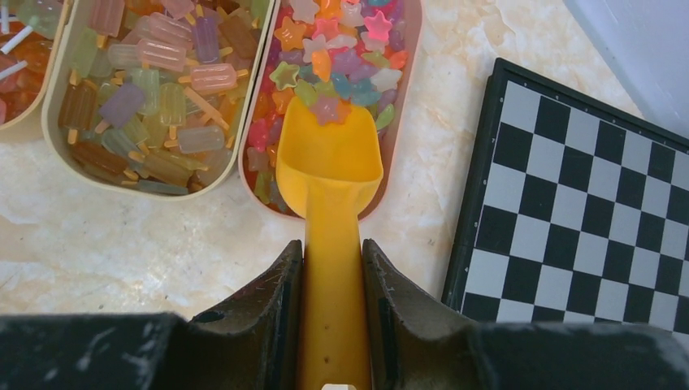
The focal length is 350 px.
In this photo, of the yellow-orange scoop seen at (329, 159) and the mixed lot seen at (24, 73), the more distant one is the mixed lot.
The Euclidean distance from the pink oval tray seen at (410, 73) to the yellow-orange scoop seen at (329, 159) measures 12 centimetres.
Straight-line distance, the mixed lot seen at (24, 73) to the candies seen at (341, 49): 18 centimetres.
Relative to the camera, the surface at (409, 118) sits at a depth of 29 centimetres.
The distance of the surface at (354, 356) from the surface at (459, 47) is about 29 centimetres.
